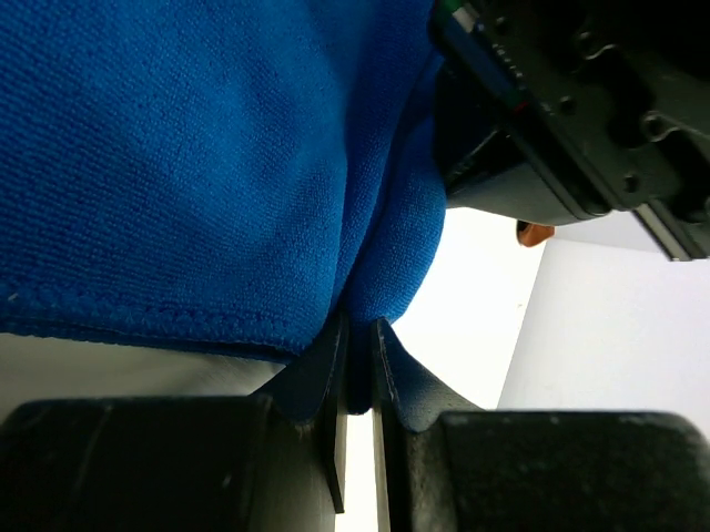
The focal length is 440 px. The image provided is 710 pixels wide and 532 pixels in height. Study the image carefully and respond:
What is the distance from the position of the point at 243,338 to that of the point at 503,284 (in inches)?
16.99

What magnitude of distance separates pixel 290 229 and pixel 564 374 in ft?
2.32

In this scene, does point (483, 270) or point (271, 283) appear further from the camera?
point (483, 270)

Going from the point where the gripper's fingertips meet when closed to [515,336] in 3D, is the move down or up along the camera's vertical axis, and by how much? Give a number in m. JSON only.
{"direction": "down", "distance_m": 0.084}

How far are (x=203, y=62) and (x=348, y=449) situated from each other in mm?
185

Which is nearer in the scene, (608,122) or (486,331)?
(608,122)

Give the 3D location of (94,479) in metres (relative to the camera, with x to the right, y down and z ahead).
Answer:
(-0.019, 0.015, 0.030)

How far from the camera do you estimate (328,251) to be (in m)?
0.15

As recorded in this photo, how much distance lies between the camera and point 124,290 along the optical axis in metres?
0.10

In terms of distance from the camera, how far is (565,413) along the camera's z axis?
3.3 cm

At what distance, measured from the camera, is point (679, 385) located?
0.67 metres

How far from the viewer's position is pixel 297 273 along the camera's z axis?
0.453 feet

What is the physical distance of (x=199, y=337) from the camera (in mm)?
113

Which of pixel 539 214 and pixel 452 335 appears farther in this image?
pixel 452 335

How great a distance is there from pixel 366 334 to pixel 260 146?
0.222ft

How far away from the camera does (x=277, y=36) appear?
12.1cm

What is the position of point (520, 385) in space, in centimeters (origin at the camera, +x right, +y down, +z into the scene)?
(26.3, 18.8, 73.0)

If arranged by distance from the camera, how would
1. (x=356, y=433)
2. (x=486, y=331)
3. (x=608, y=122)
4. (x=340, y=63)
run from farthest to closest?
1. (x=486, y=331)
2. (x=356, y=433)
3. (x=340, y=63)
4. (x=608, y=122)

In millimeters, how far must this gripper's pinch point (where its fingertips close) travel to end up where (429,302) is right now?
140

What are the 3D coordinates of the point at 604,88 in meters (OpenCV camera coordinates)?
(0.047, -0.036, 0.084)

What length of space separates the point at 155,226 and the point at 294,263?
46mm

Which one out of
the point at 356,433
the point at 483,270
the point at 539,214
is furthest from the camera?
the point at 483,270

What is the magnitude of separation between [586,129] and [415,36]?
0.11 m

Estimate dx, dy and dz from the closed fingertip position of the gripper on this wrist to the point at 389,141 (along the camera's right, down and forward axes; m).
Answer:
(0.011, -0.067, 0.015)

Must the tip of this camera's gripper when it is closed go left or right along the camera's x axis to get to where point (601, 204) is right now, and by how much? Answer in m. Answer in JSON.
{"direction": "right", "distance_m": 0.054}

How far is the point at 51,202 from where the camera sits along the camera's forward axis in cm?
8.2

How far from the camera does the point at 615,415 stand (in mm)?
33
